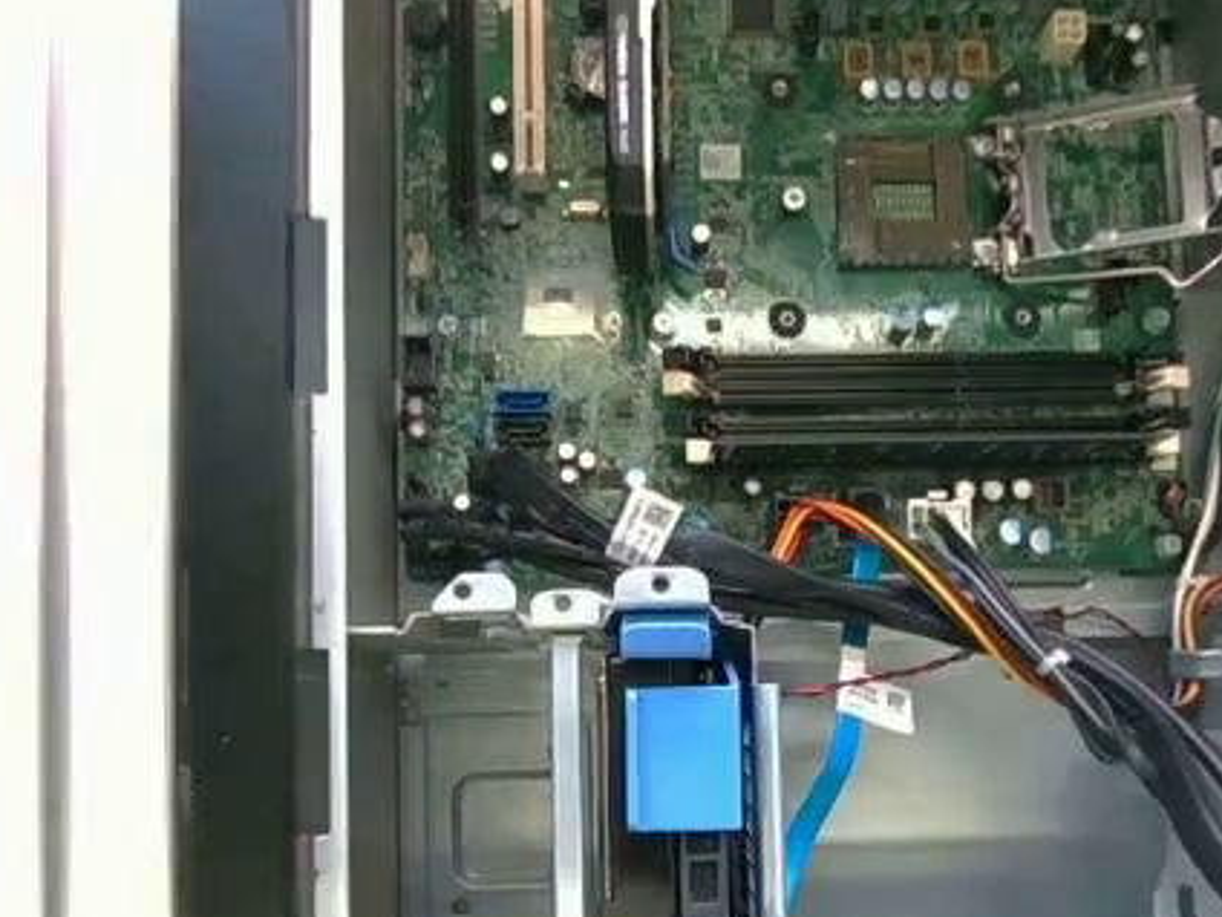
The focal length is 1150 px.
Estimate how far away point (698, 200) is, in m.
0.359
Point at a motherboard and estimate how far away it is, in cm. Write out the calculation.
Location: (739, 260)
Opposite edges: (405, 233), (1175, 238)
Span in the image = sqrt((1175 - 405)^2 + (238 - 233)^2) = 770 px
Actual span ≈ 23.4 cm
Depth = focal length * actual span / span in the image = 1150 * 23.4 / 770 = 34.9 cm
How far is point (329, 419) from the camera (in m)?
0.199
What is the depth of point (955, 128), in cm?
36.3
